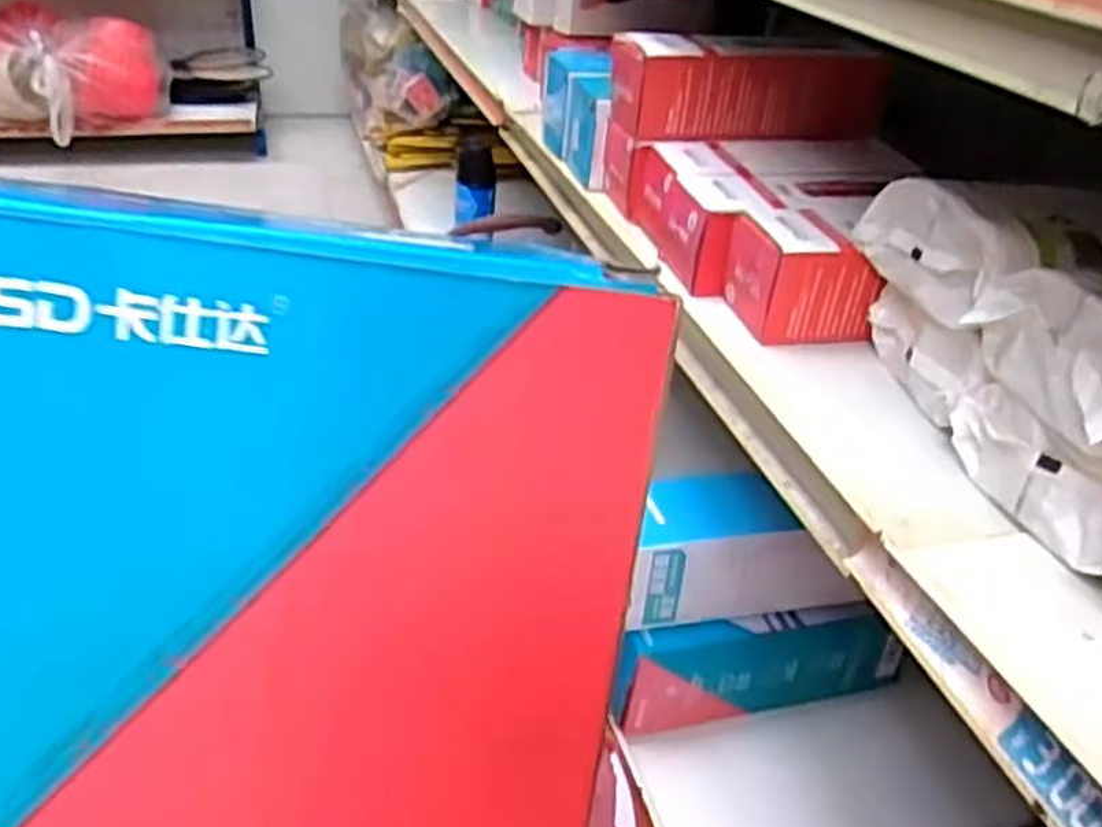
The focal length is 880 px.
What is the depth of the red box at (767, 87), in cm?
89.2
